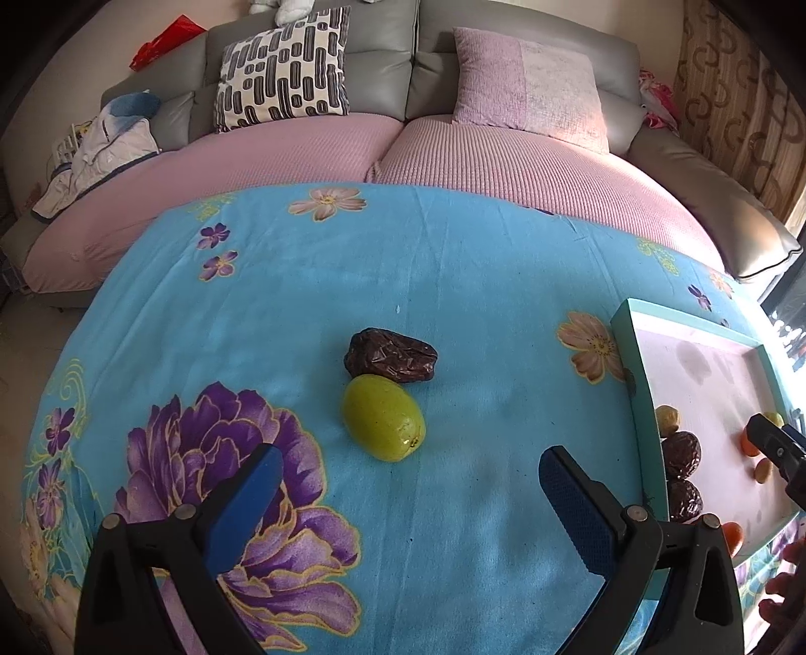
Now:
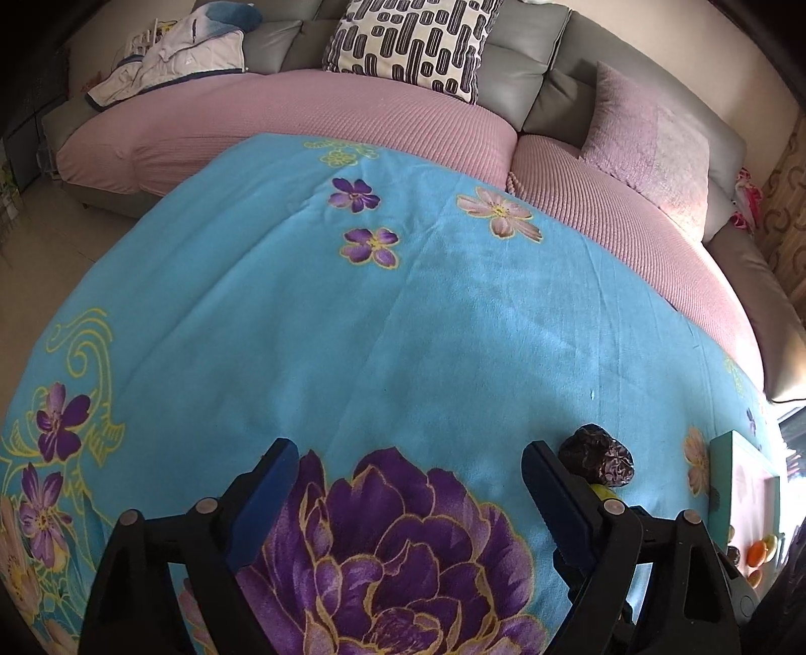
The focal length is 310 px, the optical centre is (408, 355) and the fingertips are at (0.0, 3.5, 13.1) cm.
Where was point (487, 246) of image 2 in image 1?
[306, 231]
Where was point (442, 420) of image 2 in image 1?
[250, 358]
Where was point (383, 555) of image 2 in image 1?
[205, 449]
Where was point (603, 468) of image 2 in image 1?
[368, 357]
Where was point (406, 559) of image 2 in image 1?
[218, 450]
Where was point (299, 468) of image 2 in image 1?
[168, 405]
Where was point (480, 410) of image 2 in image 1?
[277, 345]
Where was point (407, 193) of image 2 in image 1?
[250, 218]
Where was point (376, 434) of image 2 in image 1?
[208, 376]
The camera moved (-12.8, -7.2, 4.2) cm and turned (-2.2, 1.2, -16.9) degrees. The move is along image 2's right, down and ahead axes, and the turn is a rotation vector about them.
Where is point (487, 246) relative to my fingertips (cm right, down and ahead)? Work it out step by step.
In image 1: (306, 231)
Lens distortion: too large to triangulate
Estimated depth ≈ 22.7 cm
Right of the camera ≈ 6.2 cm
Down from the camera ≈ -8.6 cm
From the fingertips = (right, down, depth) - fingertips = (6.2, -8.6, 22.7) - (0.0, 3.5, 13.1) = (6.2, -12.1, 9.6) cm
Between the fingers? no
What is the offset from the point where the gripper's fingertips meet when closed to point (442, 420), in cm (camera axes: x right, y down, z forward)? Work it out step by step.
In image 1: (250, 358)
Lens distortion: too large to triangulate
Estimated depth ≈ 15.1 cm
Right of the camera = (x - centre x) × depth / focal length = (442 - 408) × 15.1 / 310 = 1.7 cm
Down from the camera = (y - centre y) × depth / focal length = (420 - 355) × 15.1 / 310 = 3.2 cm
From the fingertips = (right, down, depth) - fingertips = (1.7, 3.2, 15.1) - (0.0, 3.5, 13.1) = (1.7, -0.3, 2.0) cm
Between the fingers? no
